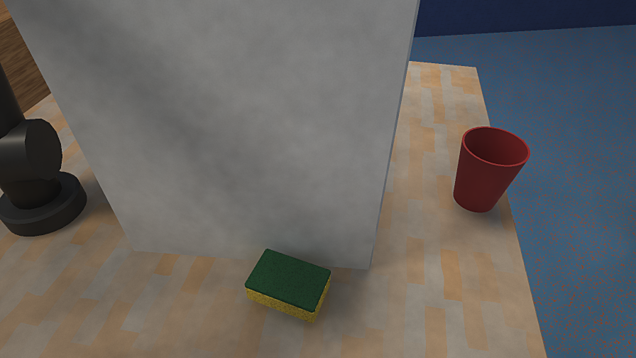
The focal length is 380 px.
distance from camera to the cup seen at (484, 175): 20.4 in
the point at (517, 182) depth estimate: 65.3 in
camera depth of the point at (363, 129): 13.8 in
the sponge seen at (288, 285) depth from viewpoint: 17.6 in
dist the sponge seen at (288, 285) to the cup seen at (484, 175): 11.8 in
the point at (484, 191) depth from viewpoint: 21.2 in
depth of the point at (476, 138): 22.4 in
